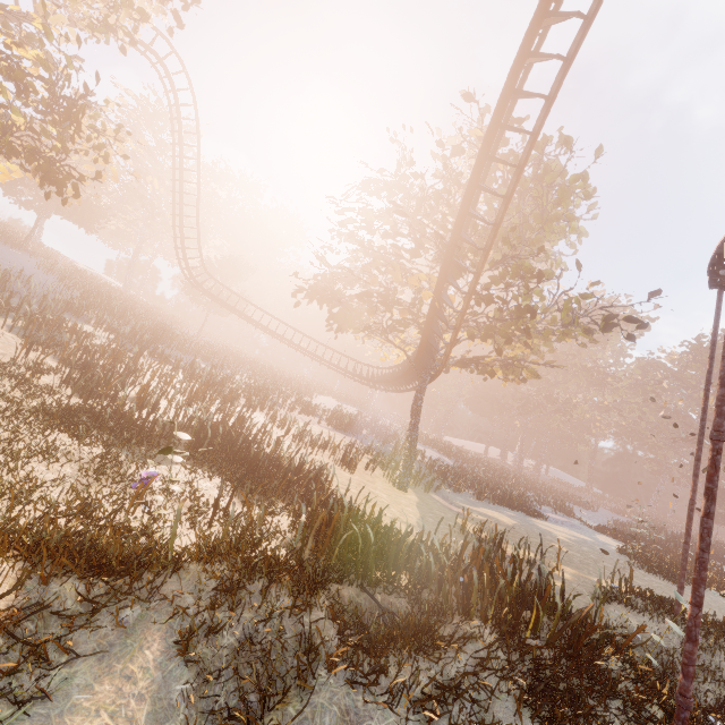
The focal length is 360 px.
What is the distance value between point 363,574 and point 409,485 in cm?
1325

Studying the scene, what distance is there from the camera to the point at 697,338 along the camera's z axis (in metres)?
65.5

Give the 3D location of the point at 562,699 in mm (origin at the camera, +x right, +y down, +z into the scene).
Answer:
(3223, 5433, 5844)

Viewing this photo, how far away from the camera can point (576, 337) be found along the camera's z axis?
19.1m

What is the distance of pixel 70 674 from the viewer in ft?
13.6

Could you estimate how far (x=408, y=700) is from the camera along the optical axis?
4.70 metres

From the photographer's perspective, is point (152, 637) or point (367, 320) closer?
point (152, 637)

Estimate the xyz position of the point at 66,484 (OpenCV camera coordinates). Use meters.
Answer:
(-6.30, 2.59, 7.71)

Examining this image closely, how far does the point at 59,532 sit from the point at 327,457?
1371cm

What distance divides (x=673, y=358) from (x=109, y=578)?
85205 millimetres

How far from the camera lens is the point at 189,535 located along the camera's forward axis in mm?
7711

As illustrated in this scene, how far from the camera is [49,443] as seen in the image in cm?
840

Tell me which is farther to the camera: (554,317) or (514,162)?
(554,317)

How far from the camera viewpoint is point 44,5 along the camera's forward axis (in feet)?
33.4

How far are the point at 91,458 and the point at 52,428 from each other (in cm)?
129

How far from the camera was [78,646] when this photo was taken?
14.4ft

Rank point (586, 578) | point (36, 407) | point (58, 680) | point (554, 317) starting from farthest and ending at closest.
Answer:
point (554, 317) > point (586, 578) > point (36, 407) > point (58, 680)

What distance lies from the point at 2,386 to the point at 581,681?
581 inches

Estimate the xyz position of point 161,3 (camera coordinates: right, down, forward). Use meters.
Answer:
(-7.25, -12.92, 13.06)

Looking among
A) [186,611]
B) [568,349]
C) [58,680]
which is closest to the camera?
[58,680]

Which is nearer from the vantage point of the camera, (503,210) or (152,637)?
(152,637)

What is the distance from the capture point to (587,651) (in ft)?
24.2

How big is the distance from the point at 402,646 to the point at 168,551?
13.3 feet
